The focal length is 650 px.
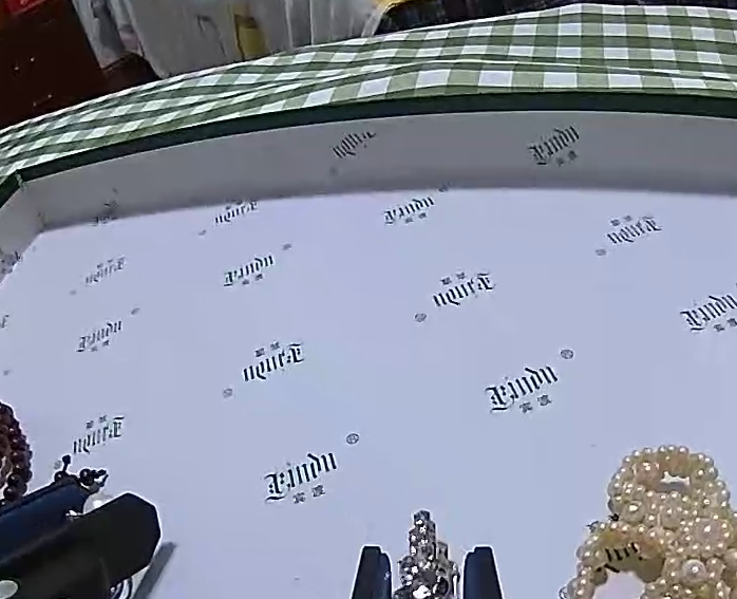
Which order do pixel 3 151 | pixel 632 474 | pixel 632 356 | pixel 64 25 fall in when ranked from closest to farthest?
pixel 632 474 → pixel 632 356 → pixel 3 151 → pixel 64 25

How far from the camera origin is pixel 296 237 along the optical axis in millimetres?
232

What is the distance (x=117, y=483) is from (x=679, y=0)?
2.274 ft

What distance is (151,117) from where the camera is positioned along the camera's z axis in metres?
0.39

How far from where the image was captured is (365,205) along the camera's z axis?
0.24 m

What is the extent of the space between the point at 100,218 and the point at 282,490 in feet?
0.64

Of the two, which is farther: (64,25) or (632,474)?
(64,25)

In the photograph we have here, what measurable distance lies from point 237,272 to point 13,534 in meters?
0.12

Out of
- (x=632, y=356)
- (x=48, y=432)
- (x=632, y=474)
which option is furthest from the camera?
(x=48, y=432)

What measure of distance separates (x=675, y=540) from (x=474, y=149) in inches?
6.05

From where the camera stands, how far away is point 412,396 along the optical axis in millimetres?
166

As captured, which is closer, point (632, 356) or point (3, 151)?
point (632, 356)

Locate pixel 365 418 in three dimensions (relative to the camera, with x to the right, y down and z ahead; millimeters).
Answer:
(-1, 30, 164)

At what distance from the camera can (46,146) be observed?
1.333 feet

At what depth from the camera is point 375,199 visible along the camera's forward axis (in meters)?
0.24

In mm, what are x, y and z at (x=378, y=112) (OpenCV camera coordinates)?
(3, -67, 227)

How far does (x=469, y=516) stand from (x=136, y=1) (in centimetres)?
151.2

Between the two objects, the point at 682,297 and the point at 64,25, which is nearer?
the point at 682,297

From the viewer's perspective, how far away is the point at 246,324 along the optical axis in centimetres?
20.4

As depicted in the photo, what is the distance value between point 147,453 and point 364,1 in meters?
0.40

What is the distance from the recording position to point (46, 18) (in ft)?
5.80

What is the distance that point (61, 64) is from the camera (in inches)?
73.74

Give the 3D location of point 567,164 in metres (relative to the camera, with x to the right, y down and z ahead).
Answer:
(0.068, -0.049, 0.216)
